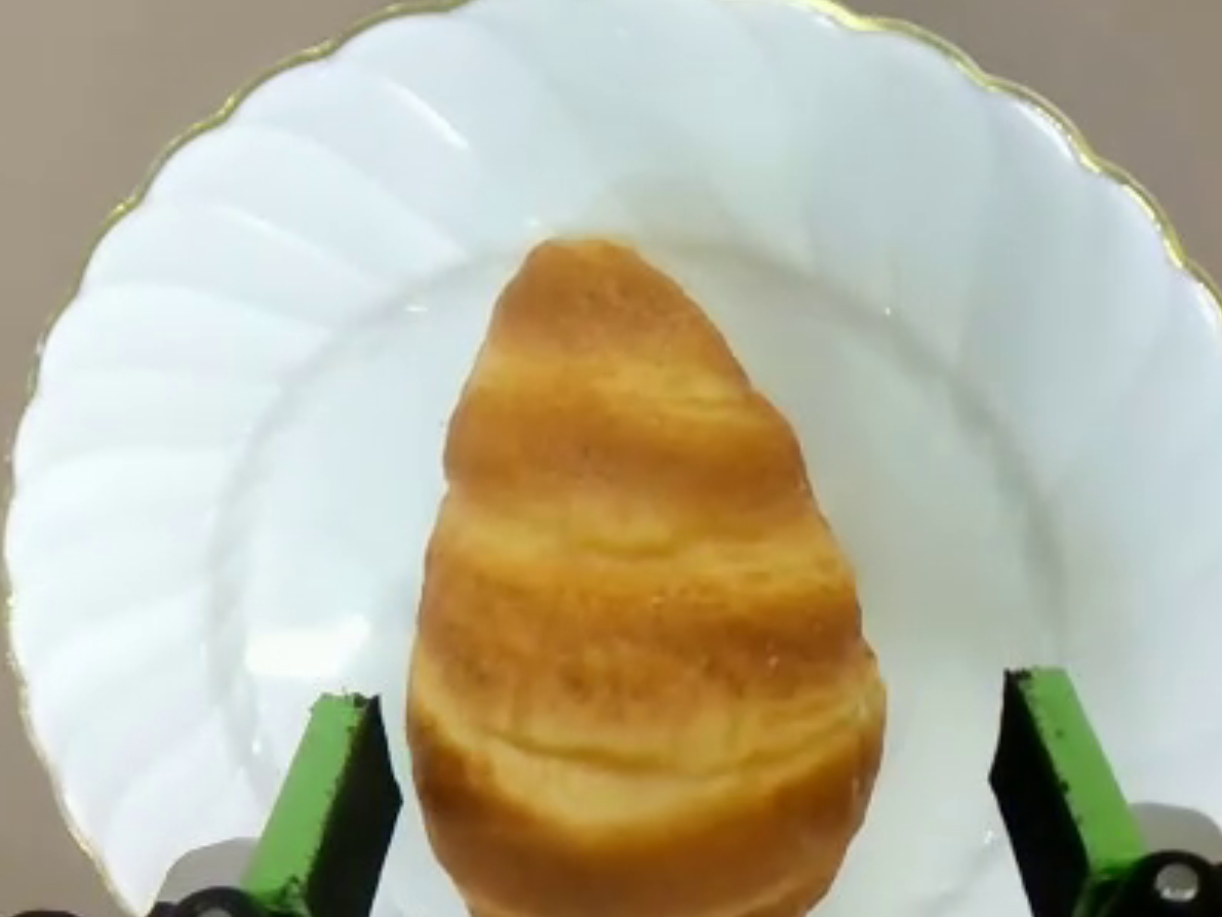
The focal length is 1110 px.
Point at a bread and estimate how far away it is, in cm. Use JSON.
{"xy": [651, 703], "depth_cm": 13.6}
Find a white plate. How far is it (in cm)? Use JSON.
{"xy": [986, 336], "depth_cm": 16.0}
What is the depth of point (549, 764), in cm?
13.7
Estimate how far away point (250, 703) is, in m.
0.188
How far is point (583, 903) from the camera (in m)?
0.140
